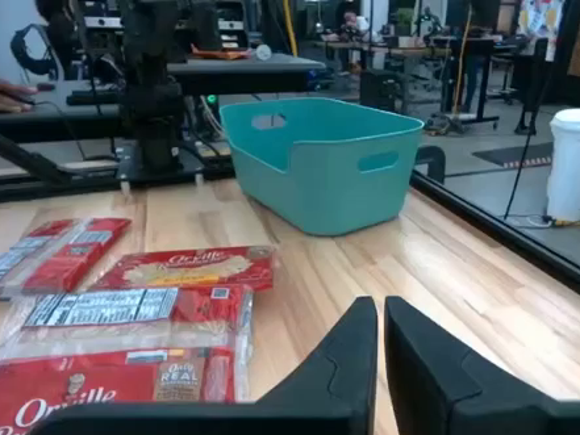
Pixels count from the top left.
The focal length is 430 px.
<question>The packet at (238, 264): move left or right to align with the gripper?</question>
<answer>Right</answer>
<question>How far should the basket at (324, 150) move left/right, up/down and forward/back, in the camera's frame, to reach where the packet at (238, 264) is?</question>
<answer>Left by 81 mm, down by 116 mm and back by 29 mm</answer>
